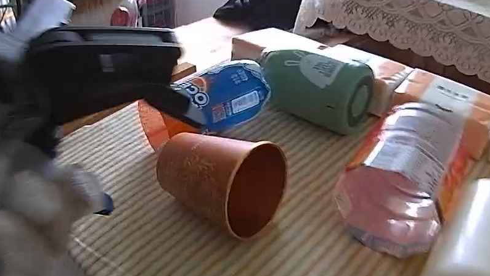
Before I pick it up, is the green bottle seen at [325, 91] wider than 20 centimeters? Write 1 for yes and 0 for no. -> 0
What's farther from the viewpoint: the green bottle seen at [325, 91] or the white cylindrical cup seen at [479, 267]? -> green bottle
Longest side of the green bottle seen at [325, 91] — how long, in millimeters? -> 116
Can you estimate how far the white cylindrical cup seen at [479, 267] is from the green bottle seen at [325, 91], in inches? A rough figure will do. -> 9
